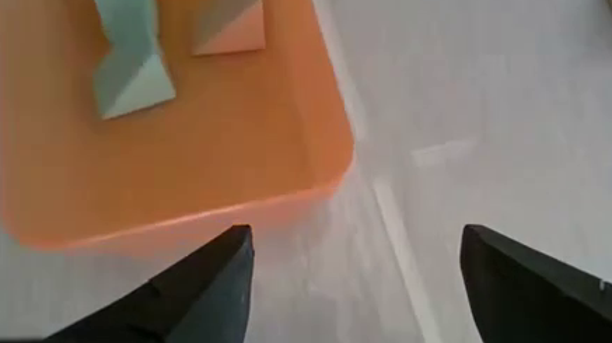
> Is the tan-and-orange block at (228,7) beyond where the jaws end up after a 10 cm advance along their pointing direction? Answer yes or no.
yes
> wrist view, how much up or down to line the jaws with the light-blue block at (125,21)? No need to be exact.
5 cm up
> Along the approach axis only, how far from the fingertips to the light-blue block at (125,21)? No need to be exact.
16 cm
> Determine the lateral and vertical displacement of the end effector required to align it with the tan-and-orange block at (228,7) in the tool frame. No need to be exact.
5 cm to the left, 5 cm up
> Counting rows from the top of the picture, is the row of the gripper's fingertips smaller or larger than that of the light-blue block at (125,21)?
larger
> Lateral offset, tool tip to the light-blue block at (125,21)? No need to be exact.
11 cm to the left
